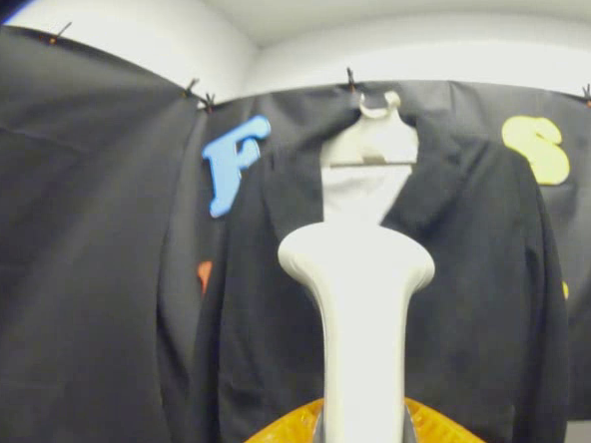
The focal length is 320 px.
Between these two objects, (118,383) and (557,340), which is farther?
(118,383)

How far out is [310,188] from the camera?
15.20 inches

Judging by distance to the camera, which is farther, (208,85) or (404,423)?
(208,85)

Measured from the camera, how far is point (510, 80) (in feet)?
2.793

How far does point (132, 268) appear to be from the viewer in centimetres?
84.9

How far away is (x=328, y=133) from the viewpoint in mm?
440

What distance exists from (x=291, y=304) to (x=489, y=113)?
2.857ft

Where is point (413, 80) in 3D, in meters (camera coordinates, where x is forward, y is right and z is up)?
(0.940, 0.356, 0.569)

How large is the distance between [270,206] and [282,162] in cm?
8.0

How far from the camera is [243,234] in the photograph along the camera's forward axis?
0.405m

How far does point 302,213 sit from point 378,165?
120 millimetres

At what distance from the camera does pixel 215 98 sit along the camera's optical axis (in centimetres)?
124.5

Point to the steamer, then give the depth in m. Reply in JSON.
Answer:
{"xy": [358, 328], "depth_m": 0.120}

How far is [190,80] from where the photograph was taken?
3.779 ft

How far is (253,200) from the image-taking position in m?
0.418

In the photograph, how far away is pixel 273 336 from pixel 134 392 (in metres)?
0.724

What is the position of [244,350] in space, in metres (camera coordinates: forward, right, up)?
(0.341, -0.066, -0.165)

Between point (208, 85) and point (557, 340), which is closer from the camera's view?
point (557, 340)
